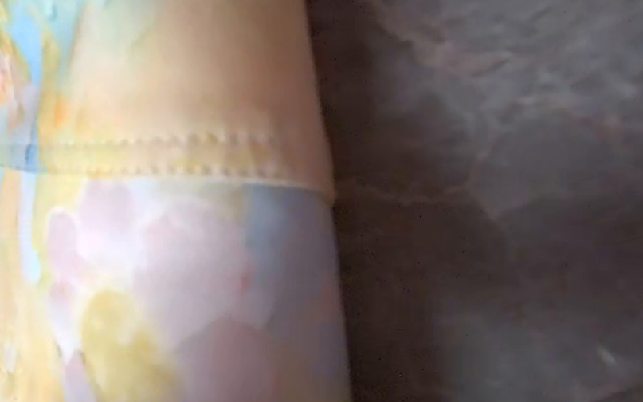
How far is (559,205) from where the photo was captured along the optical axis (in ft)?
0.294

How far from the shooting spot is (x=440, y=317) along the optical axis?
9.6 cm

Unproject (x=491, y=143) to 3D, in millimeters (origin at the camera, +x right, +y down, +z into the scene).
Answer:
(24, -8, 95)

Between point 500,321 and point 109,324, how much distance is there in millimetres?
60

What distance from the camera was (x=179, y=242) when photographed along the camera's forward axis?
0.259ft

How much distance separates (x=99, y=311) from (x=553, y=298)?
0.068m

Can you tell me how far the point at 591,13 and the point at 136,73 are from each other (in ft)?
0.208

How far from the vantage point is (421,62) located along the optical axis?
0.332 ft

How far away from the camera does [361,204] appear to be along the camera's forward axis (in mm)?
104

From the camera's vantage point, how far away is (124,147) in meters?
0.081

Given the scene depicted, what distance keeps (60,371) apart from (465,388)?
70 mm

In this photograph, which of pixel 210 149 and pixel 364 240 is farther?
pixel 364 240

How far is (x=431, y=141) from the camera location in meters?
0.099

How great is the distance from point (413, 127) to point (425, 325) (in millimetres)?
31

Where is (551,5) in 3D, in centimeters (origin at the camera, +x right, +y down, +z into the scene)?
(3.0, -2.5, 9.3)

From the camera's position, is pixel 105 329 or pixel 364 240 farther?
pixel 364 240

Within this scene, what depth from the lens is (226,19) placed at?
8.3cm

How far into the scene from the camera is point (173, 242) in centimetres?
7.9

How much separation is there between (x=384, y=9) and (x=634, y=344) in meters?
0.060

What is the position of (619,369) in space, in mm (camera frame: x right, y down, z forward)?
(37, 21, 84)
